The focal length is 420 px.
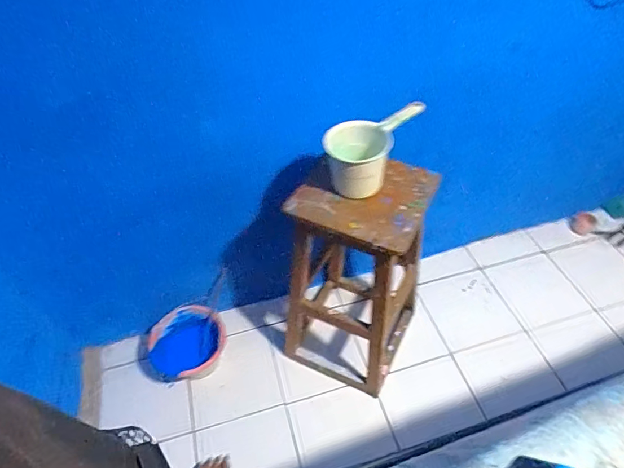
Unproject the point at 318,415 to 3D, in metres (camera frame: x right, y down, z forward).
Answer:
(0.021, 0.583, 1.340)

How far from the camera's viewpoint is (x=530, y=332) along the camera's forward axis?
147.4cm

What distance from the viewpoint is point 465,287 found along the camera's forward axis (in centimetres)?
160.6

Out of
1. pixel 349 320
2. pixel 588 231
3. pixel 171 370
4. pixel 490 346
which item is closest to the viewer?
pixel 349 320

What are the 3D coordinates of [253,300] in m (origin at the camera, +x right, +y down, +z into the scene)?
(-0.222, 0.255, 1.587)

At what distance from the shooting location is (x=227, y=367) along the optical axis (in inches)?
56.45

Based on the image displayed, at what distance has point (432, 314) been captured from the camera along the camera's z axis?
5.108ft

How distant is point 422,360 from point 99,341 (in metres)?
1.116

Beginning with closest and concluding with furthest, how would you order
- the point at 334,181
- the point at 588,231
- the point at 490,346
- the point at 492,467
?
1. the point at 492,467
2. the point at 334,181
3. the point at 490,346
4. the point at 588,231

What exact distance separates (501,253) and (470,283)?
202 millimetres

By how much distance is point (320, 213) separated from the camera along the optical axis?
3.088 ft

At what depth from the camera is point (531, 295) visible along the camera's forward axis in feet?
5.194

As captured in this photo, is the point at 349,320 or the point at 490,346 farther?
the point at 490,346

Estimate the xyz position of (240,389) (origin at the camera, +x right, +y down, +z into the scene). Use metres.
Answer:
(-0.237, 0.519, 1.386)

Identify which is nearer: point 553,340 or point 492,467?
point 492,467

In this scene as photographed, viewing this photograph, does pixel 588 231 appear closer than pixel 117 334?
No

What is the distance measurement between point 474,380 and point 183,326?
0.994 meters

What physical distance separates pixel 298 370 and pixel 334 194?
0.718 metres

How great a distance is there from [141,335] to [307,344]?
573 mm

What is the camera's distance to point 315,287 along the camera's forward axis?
1622 millimetres

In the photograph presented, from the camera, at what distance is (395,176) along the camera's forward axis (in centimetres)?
100.3

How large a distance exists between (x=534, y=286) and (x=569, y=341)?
237 millimetres

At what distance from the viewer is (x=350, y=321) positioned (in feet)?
3.823
